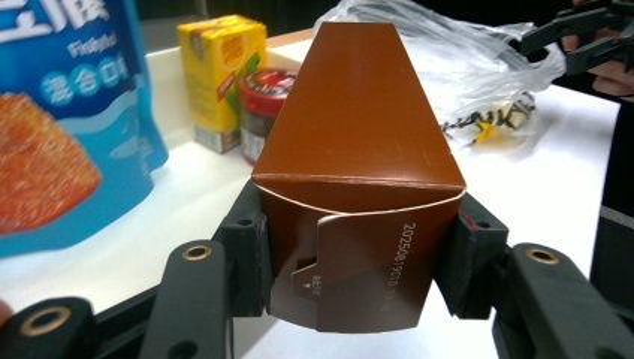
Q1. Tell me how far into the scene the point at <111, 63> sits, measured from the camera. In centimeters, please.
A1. 19.5cm

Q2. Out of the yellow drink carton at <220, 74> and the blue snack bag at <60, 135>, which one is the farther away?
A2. The yellow drink carton

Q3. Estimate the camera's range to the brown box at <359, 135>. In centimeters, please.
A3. 9.2cm

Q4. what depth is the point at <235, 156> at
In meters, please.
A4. 0.311m

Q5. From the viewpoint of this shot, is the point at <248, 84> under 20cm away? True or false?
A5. False

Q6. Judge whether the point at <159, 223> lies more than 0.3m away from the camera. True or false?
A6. False

